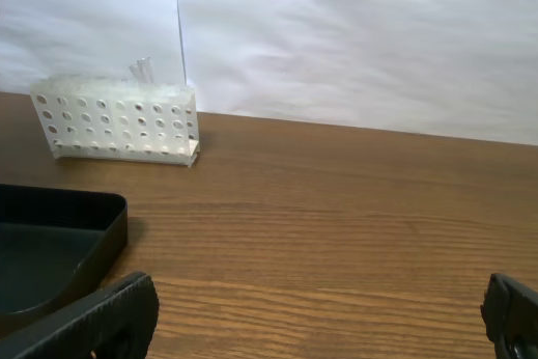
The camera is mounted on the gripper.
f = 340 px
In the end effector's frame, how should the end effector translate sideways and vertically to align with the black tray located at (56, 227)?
The alignment correction needed for the black tray located at (56, 227) in the gripper frame is 26.6 cm to the left and 11.9 cm down.

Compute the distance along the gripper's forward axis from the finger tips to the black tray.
The forward offset of the black tray from the gripper's fingertips along the gripper's pointing direction is 20.0 cm.

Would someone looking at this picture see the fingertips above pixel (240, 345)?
Yes.

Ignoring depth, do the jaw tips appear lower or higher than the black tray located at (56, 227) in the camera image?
The jaw tips are lower in the camera image.

